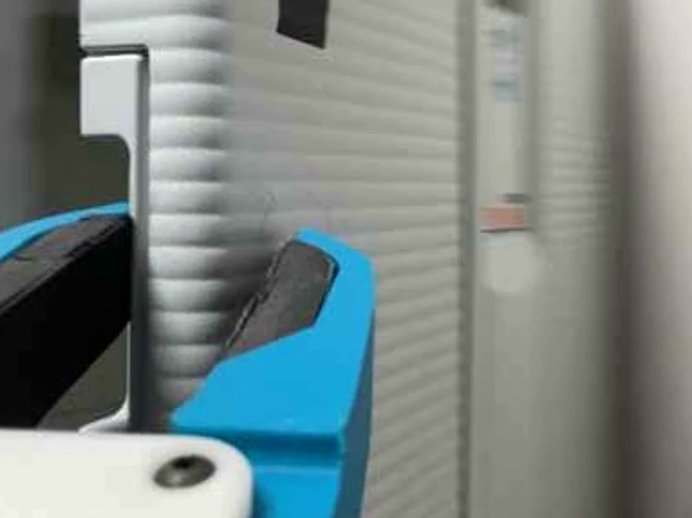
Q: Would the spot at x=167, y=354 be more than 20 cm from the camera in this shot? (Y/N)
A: N
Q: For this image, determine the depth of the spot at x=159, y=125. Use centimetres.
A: 12.3 cm
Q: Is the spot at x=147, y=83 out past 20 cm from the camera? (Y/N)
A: N
